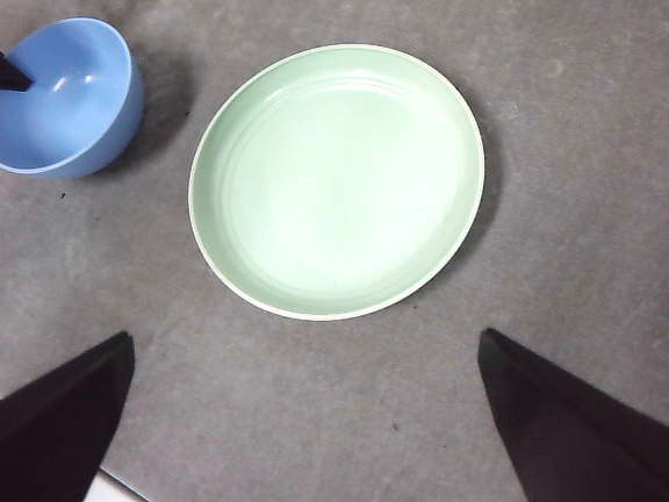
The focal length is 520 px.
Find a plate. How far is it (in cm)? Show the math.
Position in the image: (339, 177)
Opposite edges: (189, 207), (484, 158)
Size in the image = √((484 - 189)² + (207 - 158)²) = 299 px
Physical size ≈ 20.1 cm
Distance from the camera = focal length · physical size / size in the image = 520 · 20.1 / 299 = 35.0 cm
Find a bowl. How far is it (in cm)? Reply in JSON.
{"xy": [60, 95], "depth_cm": 45.2}
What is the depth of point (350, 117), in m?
0.382
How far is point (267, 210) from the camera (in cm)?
37.3
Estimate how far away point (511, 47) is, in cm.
37.7
